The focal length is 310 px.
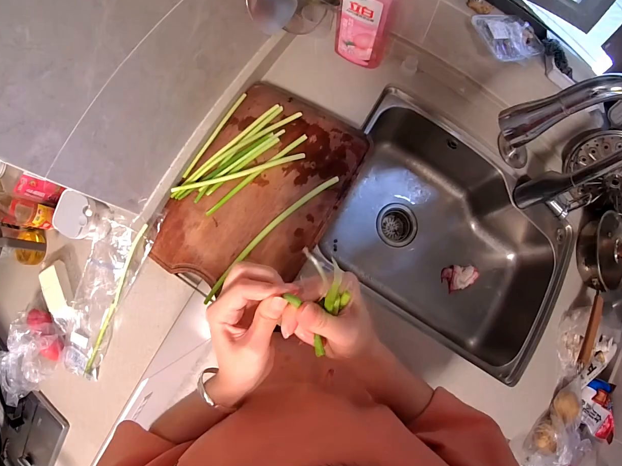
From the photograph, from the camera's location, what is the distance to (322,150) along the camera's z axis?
1.754ft

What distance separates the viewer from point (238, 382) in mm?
240

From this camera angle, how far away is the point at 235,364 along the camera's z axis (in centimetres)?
23.2

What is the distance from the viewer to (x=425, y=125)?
2.125ft

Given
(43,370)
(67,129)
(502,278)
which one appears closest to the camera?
(67,129)

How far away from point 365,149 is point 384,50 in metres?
0.259

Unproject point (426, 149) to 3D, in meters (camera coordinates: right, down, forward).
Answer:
(0.287, -0.201, 0.702)

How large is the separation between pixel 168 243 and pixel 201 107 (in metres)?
0.251

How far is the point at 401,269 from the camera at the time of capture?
0.767 m

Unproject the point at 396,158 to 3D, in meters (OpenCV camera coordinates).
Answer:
(0.225, -0.189, 0.766)

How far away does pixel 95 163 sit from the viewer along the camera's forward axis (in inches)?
12.85

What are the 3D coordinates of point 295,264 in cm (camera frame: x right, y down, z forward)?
(-2.6, 5.3, 51.9)

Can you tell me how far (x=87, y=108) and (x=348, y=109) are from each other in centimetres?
46.2

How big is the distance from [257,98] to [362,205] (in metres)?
0.369

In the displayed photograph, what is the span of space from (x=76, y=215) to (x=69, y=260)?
164mm

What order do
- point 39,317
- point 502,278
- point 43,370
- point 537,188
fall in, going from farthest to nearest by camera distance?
point 502,278 > point 537,188 > point 39,317 > point 43,370

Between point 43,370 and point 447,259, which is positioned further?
point 447,259

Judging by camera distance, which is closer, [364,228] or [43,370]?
[43,370]

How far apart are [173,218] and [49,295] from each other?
33.7 centimetres

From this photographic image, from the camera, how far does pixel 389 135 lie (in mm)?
731

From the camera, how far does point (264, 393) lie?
30.7cm

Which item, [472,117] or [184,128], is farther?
[472,117]

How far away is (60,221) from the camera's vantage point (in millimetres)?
438
